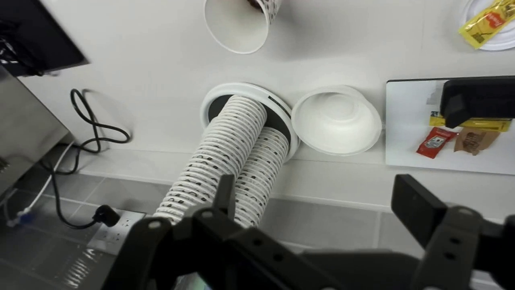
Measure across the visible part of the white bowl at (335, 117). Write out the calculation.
Actual size ≈ 15.1 cm
Opposite edges: (292, 126), (379, 117)
Apparent size = √((379 - 292)² + (126 - 117)²) = 87 px
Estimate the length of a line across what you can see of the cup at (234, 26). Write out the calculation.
Actual size ≈ 7.9 cm
Opposite edges: (207, 26), (269, 26)
Apparent size = 269 - 207 = 62 px
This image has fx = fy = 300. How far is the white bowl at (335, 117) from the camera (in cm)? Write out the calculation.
Depth = focal length · actual size / apparent size = 300 · 15.1 / 87 = 52.1 cm
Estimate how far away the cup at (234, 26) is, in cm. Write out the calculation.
Depth = focal length · actual size / apparent size = 300 · 7.9 / 62 = 38.2 cm
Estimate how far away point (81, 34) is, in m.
0.649
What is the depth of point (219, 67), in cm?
57.8
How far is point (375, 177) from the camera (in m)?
0.615
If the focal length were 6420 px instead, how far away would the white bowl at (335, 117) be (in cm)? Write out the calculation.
Depth = focal length · actual size / apparent size = 6420 · 15.1 / 87 = 1114.3 cm
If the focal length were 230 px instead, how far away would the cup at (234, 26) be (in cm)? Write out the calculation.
Depth = focal length · actual size / apparent size = 230 · 7.9 / 62 = 29.3 cm
